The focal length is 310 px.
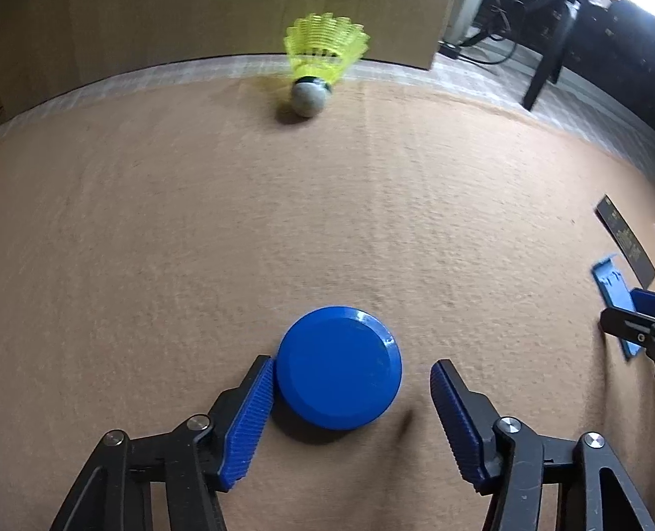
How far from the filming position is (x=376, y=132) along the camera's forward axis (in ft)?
0.668

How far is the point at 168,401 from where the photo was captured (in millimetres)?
119

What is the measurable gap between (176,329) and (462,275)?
0.151 meters

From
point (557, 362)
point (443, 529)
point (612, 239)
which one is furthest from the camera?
point (612, 239)

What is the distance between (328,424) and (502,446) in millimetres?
66

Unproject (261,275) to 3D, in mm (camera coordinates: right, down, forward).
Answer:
(-32, 5, 150)

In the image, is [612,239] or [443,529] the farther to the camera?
[612,239]

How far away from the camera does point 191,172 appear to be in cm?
17.5

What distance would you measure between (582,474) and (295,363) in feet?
0.343

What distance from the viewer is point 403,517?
103 mm

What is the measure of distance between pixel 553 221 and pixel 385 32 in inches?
9.00

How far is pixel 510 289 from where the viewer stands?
6.27 inches

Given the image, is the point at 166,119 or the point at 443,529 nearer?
the point at 443,529

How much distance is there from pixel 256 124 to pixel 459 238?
15.5 cm

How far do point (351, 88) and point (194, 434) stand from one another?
25.4 centimetres

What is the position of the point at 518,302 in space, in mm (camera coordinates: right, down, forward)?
(111, 21, 156)

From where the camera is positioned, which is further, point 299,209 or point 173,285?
point 299,209

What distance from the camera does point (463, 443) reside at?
0.242 feet

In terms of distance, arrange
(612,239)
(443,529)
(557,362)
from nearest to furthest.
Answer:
(443,529) → (557,362) → (612,239)

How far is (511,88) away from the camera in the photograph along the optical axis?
28.4cm

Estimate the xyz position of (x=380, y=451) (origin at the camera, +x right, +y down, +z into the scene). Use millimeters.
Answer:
(22, 82, 118)

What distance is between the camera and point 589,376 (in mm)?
137

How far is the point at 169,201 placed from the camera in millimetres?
165
